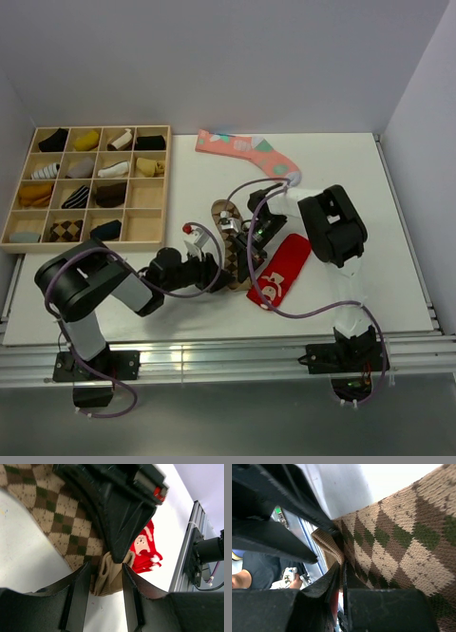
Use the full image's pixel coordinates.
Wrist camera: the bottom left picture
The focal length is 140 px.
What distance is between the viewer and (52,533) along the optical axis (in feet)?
0.495

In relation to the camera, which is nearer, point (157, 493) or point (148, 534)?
point (157, 493)

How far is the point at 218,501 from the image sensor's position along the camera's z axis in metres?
0.529

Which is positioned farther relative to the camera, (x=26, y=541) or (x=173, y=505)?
(x=173, y=505)

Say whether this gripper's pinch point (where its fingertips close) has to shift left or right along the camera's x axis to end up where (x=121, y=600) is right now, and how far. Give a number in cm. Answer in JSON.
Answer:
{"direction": "right", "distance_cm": 2.0}

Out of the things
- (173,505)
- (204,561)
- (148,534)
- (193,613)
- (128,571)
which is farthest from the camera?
(173,505)

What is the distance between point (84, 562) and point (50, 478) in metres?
0.104

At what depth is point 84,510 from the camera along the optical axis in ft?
0.578

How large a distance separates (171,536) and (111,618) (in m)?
0.253

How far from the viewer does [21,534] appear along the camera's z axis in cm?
13.6

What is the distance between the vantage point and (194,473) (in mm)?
507

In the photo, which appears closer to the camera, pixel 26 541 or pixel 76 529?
pixel 26 541

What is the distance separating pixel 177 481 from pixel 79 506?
1.440 ft

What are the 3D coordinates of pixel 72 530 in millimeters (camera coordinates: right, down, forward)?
(-46, -22, 163)

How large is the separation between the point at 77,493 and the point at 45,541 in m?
0.061

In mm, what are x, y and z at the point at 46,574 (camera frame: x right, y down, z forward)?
(-68, 26, 140)

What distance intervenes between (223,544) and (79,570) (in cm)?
37.4

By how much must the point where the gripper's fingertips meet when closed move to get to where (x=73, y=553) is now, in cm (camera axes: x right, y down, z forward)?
(-3.8, -1.2, 1.1)

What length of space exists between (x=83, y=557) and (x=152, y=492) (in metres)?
0.104

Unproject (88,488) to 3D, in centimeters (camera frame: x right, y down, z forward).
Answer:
(-1.8, -4.9, 10.9)

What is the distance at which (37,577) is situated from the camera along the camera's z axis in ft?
0.444

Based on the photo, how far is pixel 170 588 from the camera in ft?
0.915

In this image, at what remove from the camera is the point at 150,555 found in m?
0.233

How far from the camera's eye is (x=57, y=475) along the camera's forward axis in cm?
11.9

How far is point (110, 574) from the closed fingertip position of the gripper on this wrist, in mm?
18

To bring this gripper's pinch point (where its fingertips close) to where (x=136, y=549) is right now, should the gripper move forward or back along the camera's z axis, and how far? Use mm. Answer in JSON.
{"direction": "forward", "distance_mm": 78}

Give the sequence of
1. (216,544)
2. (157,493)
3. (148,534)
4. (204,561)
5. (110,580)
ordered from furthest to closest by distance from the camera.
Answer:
(204,561), (216,544), (148,534), (110,580), (157,493)
